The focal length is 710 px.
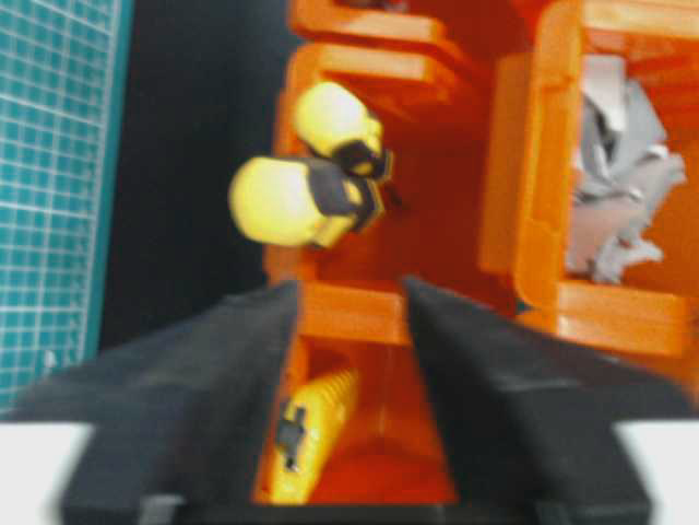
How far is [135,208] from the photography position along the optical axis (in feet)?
1.314

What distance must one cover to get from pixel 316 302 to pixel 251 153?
227 mm

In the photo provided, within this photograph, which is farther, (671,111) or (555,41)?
(671,111)

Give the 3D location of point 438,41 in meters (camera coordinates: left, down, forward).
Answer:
(-0.037, -0.092, 0.282)

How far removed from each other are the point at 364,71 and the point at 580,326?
128 mm

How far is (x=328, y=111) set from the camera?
0.243 m

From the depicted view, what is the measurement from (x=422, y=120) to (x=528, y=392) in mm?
274

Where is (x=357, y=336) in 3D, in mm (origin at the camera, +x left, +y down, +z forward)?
(-5, 25, 278)

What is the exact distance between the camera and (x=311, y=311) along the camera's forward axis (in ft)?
0.921

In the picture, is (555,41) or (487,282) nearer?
(555,41)

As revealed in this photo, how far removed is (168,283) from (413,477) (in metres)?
0.184

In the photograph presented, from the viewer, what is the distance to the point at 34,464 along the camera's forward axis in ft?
0.236

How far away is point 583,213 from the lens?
0.248 m

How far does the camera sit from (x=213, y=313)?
0.117 meters

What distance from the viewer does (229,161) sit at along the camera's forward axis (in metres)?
0.464

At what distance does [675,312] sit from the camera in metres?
0.235

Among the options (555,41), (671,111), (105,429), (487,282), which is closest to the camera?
(105,429)

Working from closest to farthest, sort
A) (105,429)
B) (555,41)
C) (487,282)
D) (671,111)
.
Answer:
(105,429)
(555,41)
(671,111)
(487,282)

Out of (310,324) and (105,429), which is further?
(310,324)

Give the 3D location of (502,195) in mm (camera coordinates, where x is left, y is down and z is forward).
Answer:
(-57, -28, 258)

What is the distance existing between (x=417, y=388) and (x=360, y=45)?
0.211 metres

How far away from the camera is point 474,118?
34.2 cm

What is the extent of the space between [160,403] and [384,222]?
0.355 metres
